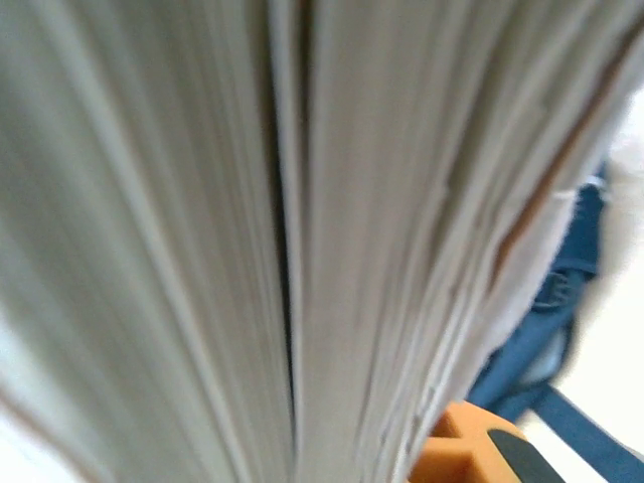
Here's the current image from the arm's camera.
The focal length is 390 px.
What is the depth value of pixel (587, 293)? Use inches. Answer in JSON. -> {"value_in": 13.0}
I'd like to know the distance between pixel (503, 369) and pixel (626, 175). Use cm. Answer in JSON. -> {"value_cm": 22.0}
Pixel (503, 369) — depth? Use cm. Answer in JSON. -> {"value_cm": 31.4}
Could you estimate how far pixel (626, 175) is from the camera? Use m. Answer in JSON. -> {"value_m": 0.363}
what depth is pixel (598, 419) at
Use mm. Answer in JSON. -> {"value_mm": 275}
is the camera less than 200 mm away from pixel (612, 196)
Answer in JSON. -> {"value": false}
